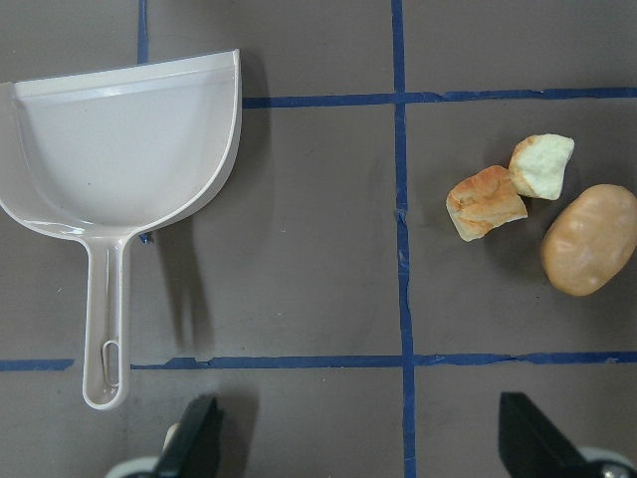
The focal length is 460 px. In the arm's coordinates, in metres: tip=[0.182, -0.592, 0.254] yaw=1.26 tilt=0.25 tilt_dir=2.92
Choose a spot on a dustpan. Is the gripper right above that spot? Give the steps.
Dustpan: pixel (113, 154)
Where the gripper would land: (343, 346)
Gap right in the picture ~ -0.207 m
Gap up in the picture ~ 0.176 m
Picture right, in the arm's axes = (cos(yaw), sin(yaw)) = (cos(1.26), sin(1.26)) = (0.306, 0.952)
Picture up, in the arm's axes = (-sin(yaw), cos(yaw)) = (-0.952, 0.306)
Move = gap right * picture right + gap up * picture up = -0.207 * (0.306, 0.952) + 0.176 * (-0.952, 0.306) = (-0.231, -0.143) m
New position = tip + move = (0.182, -0.592) + (-0.231, -0.143) = (-0.049, -0.735) m
Length of the move = sqrt((-0.231)**2 + (-0.143)**2) = 0.272 m
Lined up (within 0.02 m)? 0.272 >= 0.02, so no
